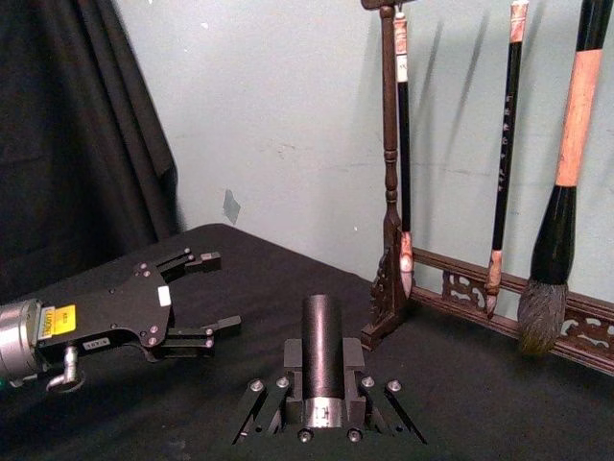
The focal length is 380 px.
What's the z-distance of the spot at <518, 201> from the camera? (Unit: metres) Use a full sentence.
Judging by eye, the spot at <518, 201> is 0.35 m from the camera.
Is distance camera to the spot at <492, 258> smaller than 0.4 m?
yep
dist the spot at <280, 448> to the spot at <273, 333>? (Unit: metres) Use a full sentence.
The distance of the spot at <280, 448> from the spot at <273, 333> is about 0.37 m.
Seen from the camera, which is farther off, the spot at <280, 448> or the spot at <273, 333>? Use a full sentence.
Of the spot at <280, 448> and the spot at <273, 333>, the one farther from the camera is the spot at <273, 333>.
Tell me the distance between the camera and the spot at <230, 356>. (Unit: metres) Use a full sentence.
The distance between the lens and the spot at <230, 356> is 0.43 m.
Please report the distance between the lens and the spot at <589, 341>. (Unit: metres) Use a full sentence.
The spot at <589, 341> appears at a camera distance of 0.29 m.
What's the z-distance of the spot at <19, 398> from the camera? (Unit: metres) Use a full sentence.
The depth of the spot at <19, 398> is 0.40 m.
